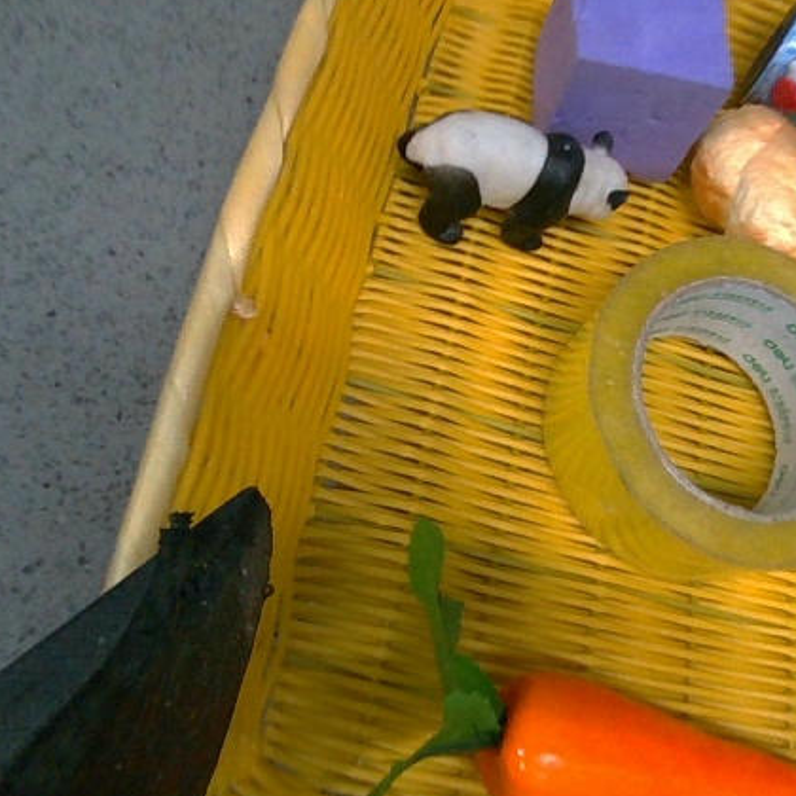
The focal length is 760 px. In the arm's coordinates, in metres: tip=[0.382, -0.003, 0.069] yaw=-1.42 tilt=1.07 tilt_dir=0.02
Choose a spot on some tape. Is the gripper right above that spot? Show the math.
Tape: pixel (740, 298)
Going straight down, the gripper lands at: (439, 668)
Gap right in the picture ~ 0.094 m
Gap up in the picture ~ 0.122 m
Picture right, in the arm's axes = (cos(yaw), sin(yaw)) = (cos(-1.42), sin(-1.42)) = (0.150, -0.989)
Picture up, in the arm's axes = (-sin(yaw), cos(yaw)) = (0.989, 0.150)
Move = gap right * picture right + gap up * picture up = 0.094 * (0.150, -0.989) + 0.122 * (0.989, 0.150) = (0.135, -0.075) m
New position = tip + move = (0.382, -0.003) + (0.135, -0.075) = (0.517, -0.078) m
Length of the move = sqrt(0.135**2 + (-0.075)**2) = 0.154 m
Lined up (within 0.02 m)? 0.154 >= 0.02, so no
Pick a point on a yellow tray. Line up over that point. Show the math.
Yellow tray: pixel (361, 368)
Going straight down, the gripper lands at: (439, 668)
Gap right in the picture ~ -0.030 m
Gap up in the picture ~ 0.099 m
Picture right, in the arm's axes = (cos(yaw), sin(yaw)) = (cos(-1.42), sin(-1.42)) = (0.150, -0.989)
Picture up, in the arm's axes = (-sin(yaw), cos(yaw)) = (0.989, 0.150)
Move = gap right * picture right + gap up * picture up = -0.030 * (0.150, -0.989) + 0.099 * (0.989, 0.150) = (0.093, 0.045) m
New position = tip + move = (0.382, -0.003) + (0.093, 0.045) = (0.475, 0.042) m
Length of the move = sqrt(0.093**2 + 0.045**2) = 0.103 m
Lined up already (within 0.02 m)? 0.103 >= 0.02, so no
